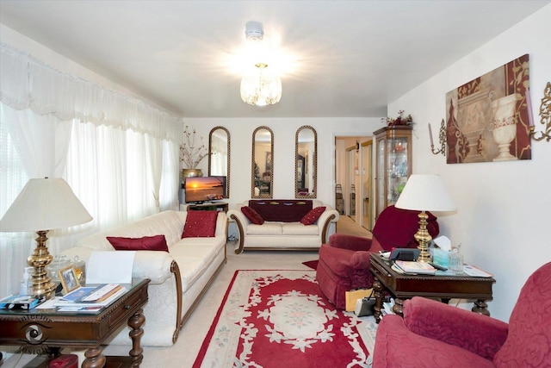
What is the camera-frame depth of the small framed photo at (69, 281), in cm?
173.2
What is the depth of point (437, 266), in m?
2.188
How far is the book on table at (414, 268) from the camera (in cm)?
211.9
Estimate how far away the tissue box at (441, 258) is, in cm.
225.1
